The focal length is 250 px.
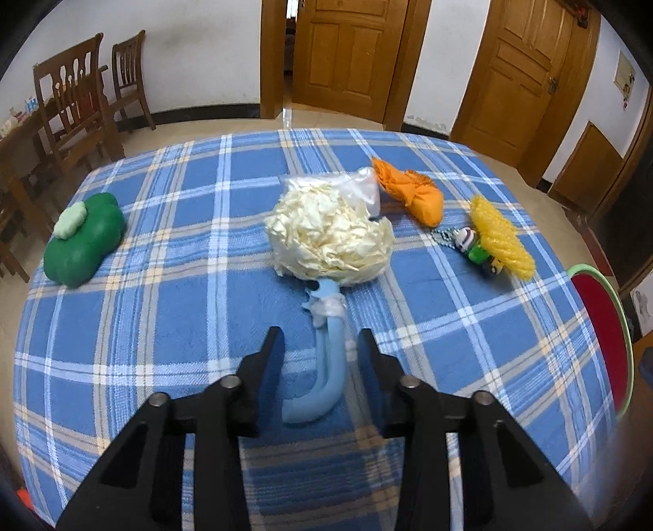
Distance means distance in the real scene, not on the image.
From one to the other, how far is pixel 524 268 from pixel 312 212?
0.487ft

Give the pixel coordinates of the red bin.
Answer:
(600, 327)

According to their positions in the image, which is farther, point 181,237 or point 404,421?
point 181,237

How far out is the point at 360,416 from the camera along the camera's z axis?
10.7 centimetres

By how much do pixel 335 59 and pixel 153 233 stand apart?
1.94 meters

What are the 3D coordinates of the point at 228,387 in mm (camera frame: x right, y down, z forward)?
(-32, 39, 73)

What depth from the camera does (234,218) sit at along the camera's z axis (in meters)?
0.17

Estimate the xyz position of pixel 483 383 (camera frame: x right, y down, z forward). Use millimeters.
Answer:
(95, 68, 117)

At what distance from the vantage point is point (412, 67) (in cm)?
109.4

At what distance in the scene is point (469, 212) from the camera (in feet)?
0.68

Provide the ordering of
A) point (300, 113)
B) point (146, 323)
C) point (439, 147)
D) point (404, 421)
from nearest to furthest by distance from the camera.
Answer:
point (404, 421)
point (146, 323)
point (439, 147)
point (300, 113)

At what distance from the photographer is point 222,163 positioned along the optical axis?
0.708ft

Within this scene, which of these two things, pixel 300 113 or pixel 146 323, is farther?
pixel 300 113

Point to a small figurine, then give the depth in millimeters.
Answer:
[474, 245], 161 millimeters

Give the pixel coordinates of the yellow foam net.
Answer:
[500, 237]

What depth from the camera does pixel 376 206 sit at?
0.565 feet

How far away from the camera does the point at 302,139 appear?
253 mm

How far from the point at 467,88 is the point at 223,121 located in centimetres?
172.8

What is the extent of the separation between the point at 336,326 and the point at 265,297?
4.8cm

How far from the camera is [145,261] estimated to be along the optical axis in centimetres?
14.6
